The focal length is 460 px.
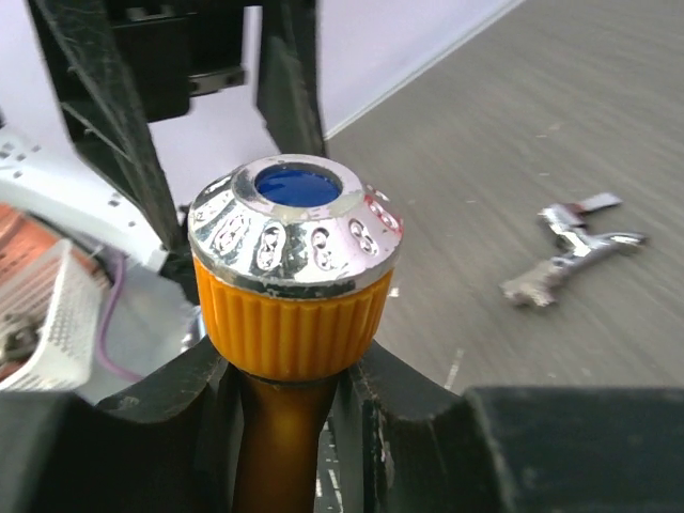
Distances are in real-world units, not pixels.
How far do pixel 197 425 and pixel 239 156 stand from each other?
757mm

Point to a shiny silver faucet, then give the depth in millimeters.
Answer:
(570, 249), 413 millimeters

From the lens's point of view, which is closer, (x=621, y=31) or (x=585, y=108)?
(x=585, y=108)

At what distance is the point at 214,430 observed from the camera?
0.074 meters

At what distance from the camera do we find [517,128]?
53.2 cm

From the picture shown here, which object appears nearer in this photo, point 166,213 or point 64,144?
point 166,213

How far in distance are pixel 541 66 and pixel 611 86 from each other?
0.312 feet

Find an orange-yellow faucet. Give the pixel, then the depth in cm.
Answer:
[289, 310], 7.5 cm

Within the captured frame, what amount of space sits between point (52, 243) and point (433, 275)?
2.114 ft

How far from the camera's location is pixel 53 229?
73.6 centimetres

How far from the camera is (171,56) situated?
192mm

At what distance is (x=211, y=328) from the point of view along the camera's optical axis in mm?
88

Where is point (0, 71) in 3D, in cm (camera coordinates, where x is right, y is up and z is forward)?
(-45.5, 24.8, 57.4)

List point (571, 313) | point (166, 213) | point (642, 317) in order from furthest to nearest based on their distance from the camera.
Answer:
point (571, 313), point (642, 317), point (166, 213)

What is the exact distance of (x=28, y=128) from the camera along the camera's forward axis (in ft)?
2.060

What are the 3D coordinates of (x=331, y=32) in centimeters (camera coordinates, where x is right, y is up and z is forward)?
(-1.6, 33.5, 69.6)

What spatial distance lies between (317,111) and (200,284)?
0.435 feet

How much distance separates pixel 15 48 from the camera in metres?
0.566

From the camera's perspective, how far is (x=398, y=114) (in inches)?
25.87
